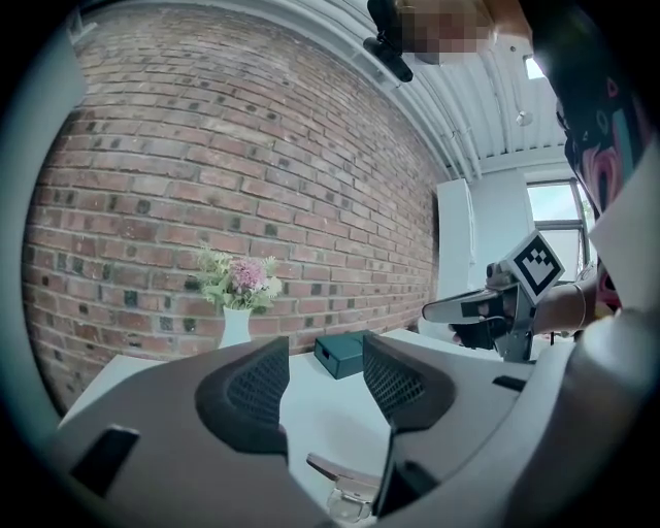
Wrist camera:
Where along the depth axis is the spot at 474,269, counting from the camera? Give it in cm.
170.6cm

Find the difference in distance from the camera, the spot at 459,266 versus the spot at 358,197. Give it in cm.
37.8cm

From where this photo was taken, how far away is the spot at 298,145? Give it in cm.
51.0cm

